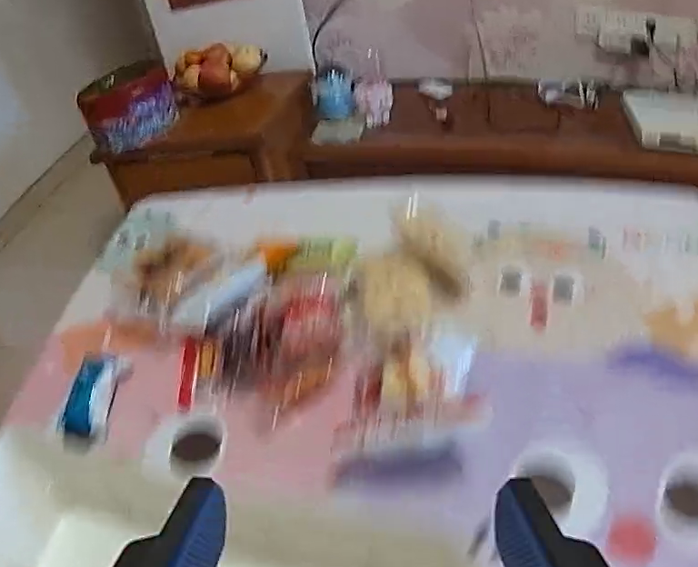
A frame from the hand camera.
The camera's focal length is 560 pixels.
**From the viewpoint of this shot, is the point at (x=225, y=74) under 3 m away?**
Yes.

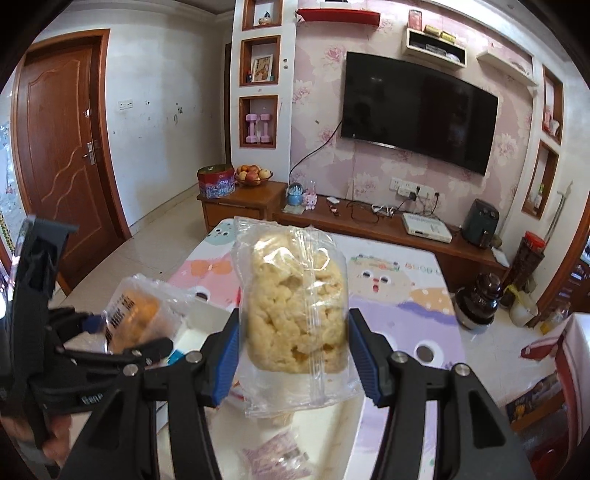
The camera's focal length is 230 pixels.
**From the viewpoint of this shot, is the point at (x=381, y=386) under 0.04 m away?**
No.

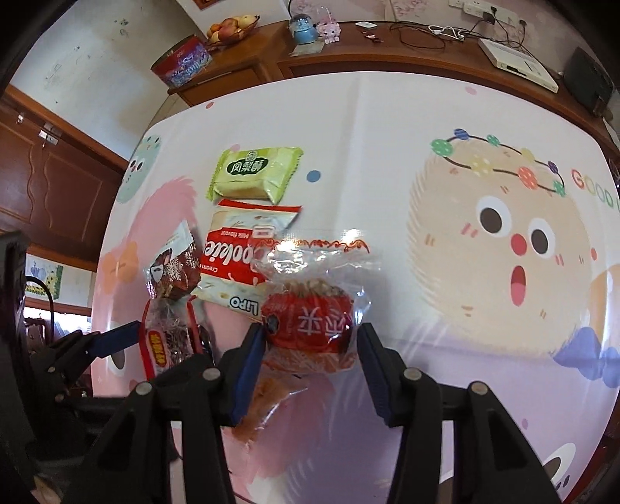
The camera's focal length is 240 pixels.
**From the viewpoint of this shot, is the point at (x=328, y=381) under 0.06 m away?**
No.

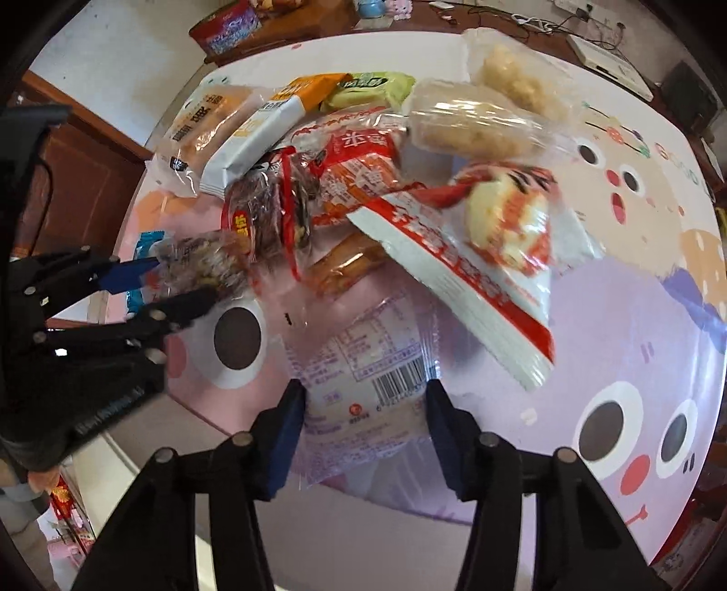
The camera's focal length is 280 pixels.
**From the viewpoint of this shot, is the point at (x=299, y=119) under 0.3 m away?**
Yes.

